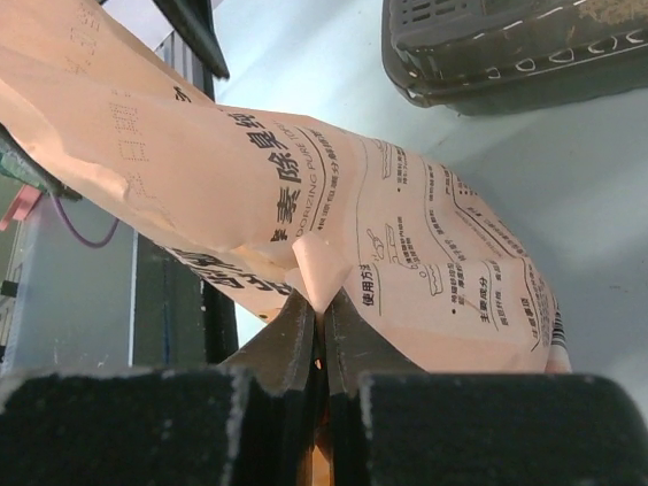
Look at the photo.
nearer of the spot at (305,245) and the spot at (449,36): spot at (305,245)
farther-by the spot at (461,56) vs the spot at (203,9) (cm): 4
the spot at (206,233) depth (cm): 13
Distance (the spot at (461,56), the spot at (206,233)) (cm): 20
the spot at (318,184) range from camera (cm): 16
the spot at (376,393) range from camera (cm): 3
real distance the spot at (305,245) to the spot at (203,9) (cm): 15
